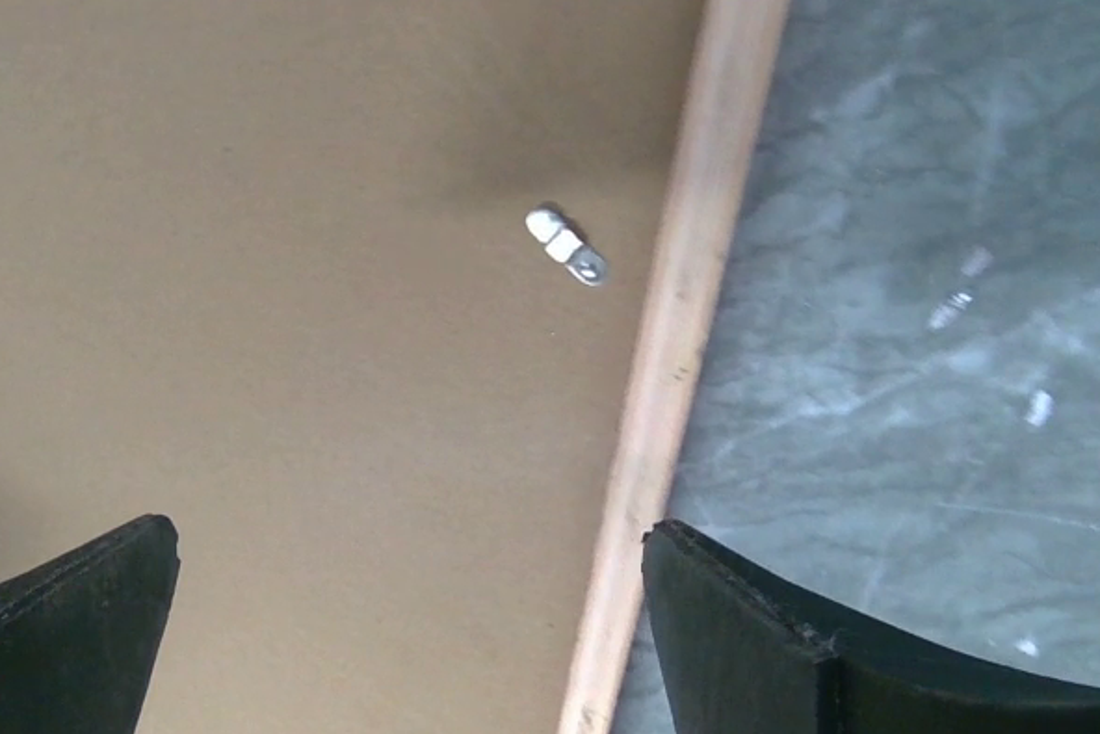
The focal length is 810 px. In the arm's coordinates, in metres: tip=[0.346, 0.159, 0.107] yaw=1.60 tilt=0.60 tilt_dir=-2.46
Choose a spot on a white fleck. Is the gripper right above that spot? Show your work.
White fleck: at (1041, 404)
Spot straight below the gripper: (550, 377)
Gap right in the picture ≈ 0.118 m
Gap up in the picture ≈ 0.008 m (as if seen from straight overhead; perspective puts the point's pixel below the landing spot)
Picture right, in the arm's axes = (cos(yaw), sin(yaw)) = (cos(1.60), sin(1.60)) = (-0.029, 1.000)
Picture up, in the arm's axes = (-sin(yaw), cos(yaw)) = (-1.000, -0.029)
Move = gap right · picture right + gap up · picture up = 0.118 · (-0.029, 1.000) + 0.008 · (-1.000, -0.029) = (-0.011, 0.118) m
New position = tip + move = (0.346, 0.159) + (-0.011, 0.118) = (0.335, 0.277) m
Distance to move = √((-0.011)² + 0.118²) = 0.119 m
Lined up (within 0.02 m)? 0.119 ≥ 0.02, so no
